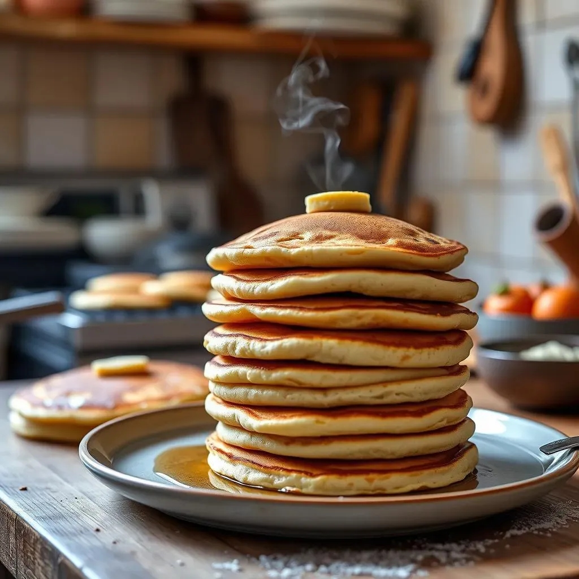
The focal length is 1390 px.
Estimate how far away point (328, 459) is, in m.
0.579
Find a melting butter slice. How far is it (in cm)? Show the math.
Location: (338, 202)
Edge pixels: (306, 202), (369, 201)
Size in the image = √((369 − 306)² + (202 − 201)²) = 63 px
True size ≈ 2.9 cm
Distance from the camera = focal length × true size ÷ size in the image = 1390 × 2.9 ÷ 63 = 64.0 cm
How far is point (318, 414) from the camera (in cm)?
57.1
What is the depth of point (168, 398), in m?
0.741
